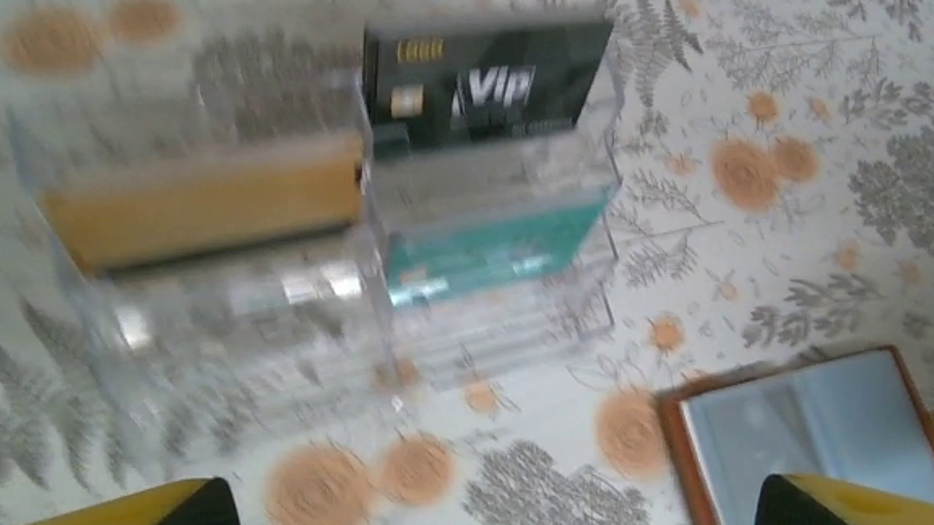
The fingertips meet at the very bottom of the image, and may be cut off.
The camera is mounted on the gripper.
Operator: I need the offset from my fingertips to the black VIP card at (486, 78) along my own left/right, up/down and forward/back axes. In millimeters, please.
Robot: 1 mm to the left, then 37 mm up, then 158 mm forward
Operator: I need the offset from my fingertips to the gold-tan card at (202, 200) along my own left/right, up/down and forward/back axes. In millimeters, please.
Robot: 87 mm to the left, then 9 mm up, then 111 mm forward
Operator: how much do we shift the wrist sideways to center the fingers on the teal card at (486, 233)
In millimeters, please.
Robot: 1 mm to the left
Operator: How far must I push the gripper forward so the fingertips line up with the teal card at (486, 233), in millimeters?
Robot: 148 mm
